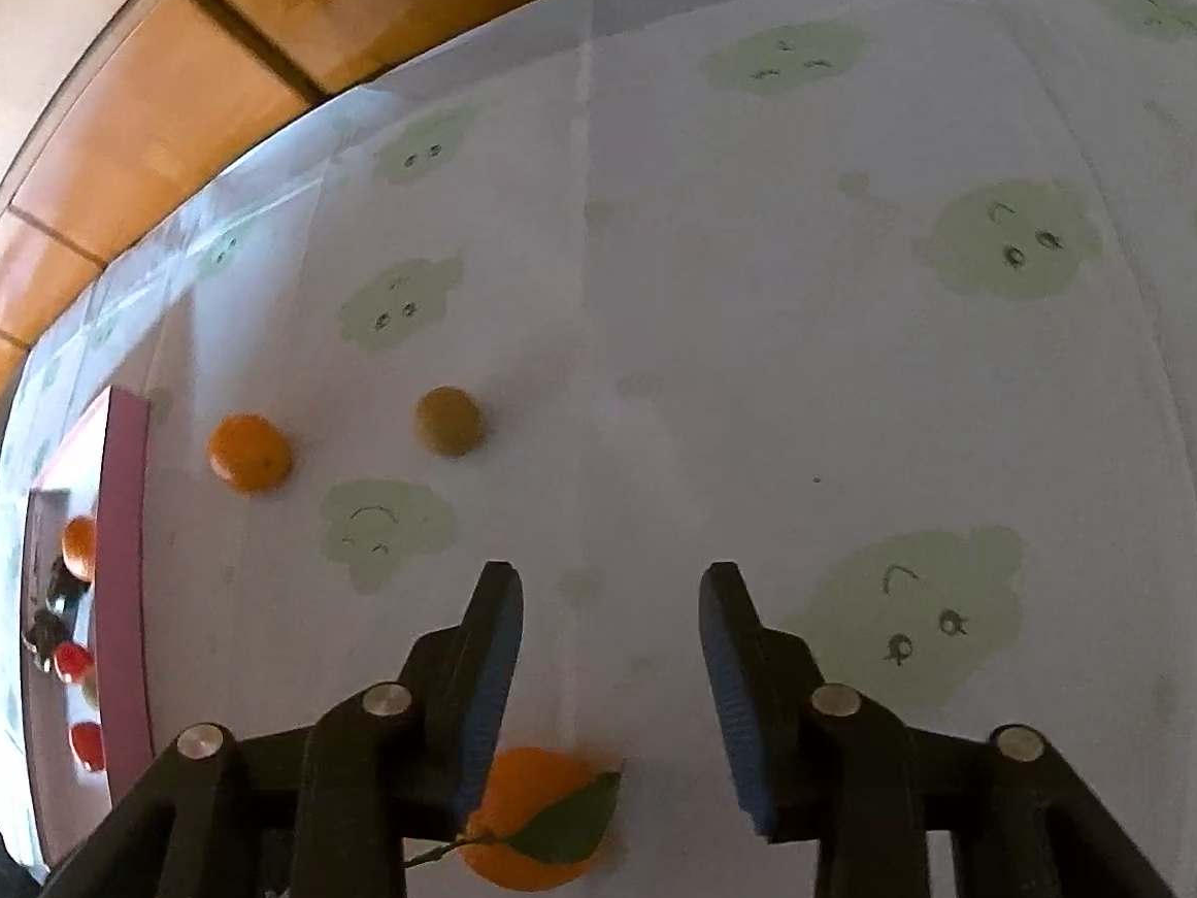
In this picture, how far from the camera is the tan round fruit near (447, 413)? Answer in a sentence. The camera is 0.199 m from the tan round fruit near (447, 413).
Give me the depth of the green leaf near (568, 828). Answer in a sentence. Its depth is about 0.127 m.
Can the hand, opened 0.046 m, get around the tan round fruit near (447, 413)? Yes.
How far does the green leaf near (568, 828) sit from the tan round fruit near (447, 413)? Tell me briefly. approx 0.129 m
